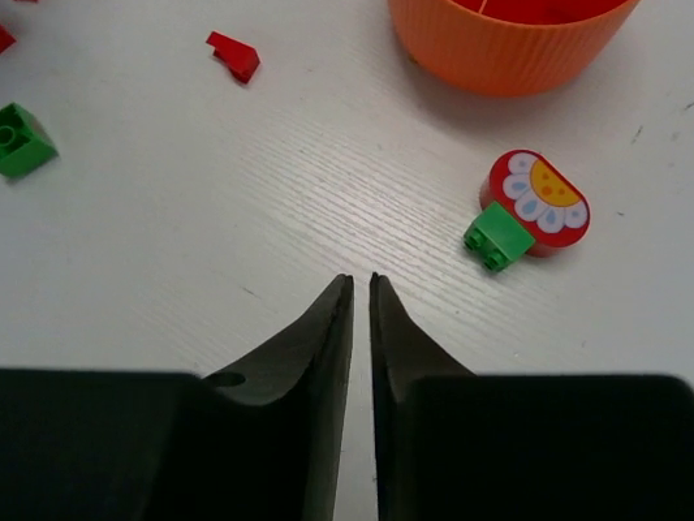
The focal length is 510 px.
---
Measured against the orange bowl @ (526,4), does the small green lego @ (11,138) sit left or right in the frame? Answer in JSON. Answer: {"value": "left"}
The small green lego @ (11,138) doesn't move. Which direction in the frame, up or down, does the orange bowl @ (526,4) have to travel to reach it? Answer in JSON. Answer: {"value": "down"}
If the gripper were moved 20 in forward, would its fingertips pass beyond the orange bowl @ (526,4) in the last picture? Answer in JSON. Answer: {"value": true}
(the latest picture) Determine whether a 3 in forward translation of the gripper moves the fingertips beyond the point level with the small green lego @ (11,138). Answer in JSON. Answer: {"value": false}
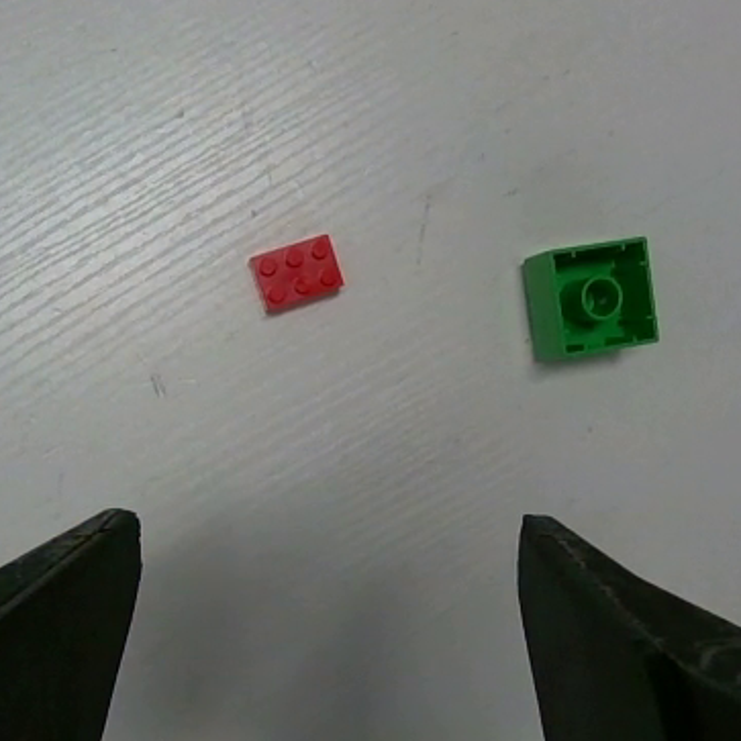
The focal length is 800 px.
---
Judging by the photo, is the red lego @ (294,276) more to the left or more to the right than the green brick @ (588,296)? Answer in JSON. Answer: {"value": "left"}
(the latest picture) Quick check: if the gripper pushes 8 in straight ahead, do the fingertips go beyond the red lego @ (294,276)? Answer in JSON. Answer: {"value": true}
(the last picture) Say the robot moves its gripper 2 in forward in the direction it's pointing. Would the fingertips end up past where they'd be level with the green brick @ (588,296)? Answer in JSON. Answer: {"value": false}
